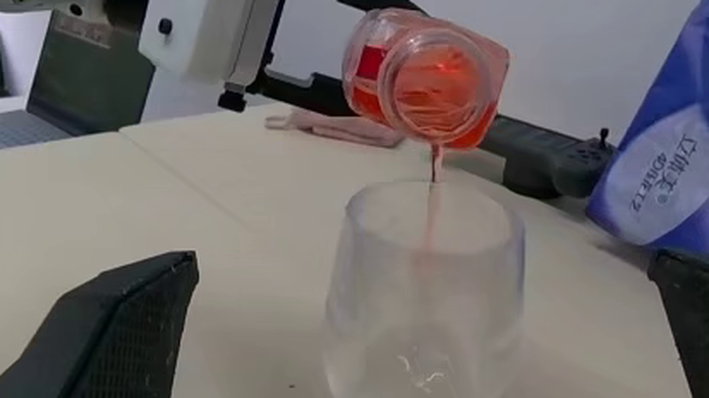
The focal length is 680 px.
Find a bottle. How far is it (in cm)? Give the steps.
Location: (424, 76)
Edges: (347, 49), (496, 105)
Apparent span = sqrt((496 - 347)^2 + (105 - 49)^2) = 159 px
Physical span: about 6.4 cm
Distance from the camera = focal length * physical span / apparent span = 680 * 6.4 / 159 = 27.4 cm
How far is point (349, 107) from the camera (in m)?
0.303
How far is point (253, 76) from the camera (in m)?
0.260
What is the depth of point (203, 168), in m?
0.713
